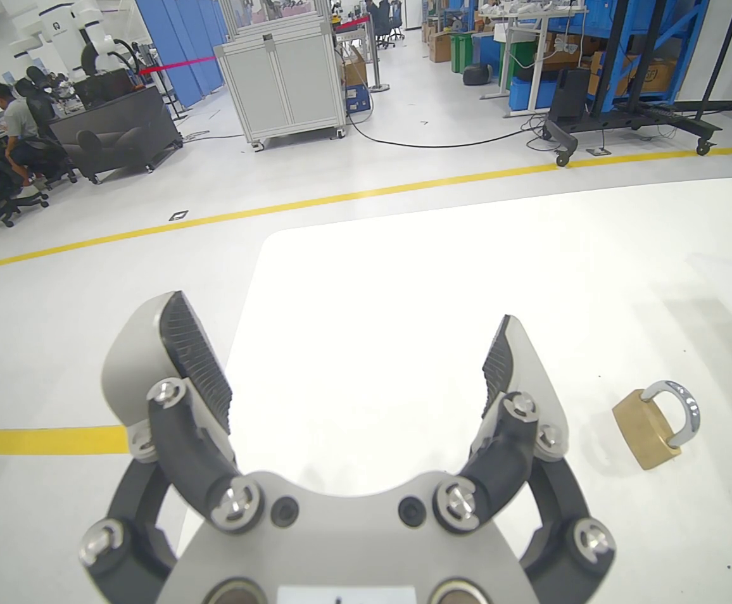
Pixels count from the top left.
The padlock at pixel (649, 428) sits 19 centimeters from the camera.
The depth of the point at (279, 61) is 246 centimeters.
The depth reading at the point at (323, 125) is 284 centimeters.
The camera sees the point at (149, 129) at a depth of 308 centimeters.
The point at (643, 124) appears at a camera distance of 198 centimeters.
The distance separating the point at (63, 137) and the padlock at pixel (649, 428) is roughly 453 centimeters.
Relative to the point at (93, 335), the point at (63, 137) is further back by 134 centimeters.
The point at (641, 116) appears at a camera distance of 197 centimeters.
